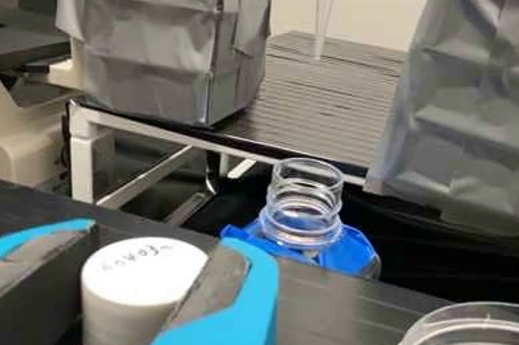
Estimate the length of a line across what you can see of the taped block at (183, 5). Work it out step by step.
Actual size ≈ 14.0 cm
Edges: (57, 5), (271, 5)
Size in the image = 271 - 57 = 214 px
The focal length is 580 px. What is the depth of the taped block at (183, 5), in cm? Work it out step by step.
Depth = focal length · actual size / size in the image = 580 · 14.0 / 214 = 37.9 cm
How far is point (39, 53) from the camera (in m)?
0.410
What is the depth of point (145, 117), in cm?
37.7
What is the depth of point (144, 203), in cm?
57.1
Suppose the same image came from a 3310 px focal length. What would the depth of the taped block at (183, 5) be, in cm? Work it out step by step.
Depth = focal length · actual size / size in the image = 3310 · 14.0 / 214 = 216.5 cm
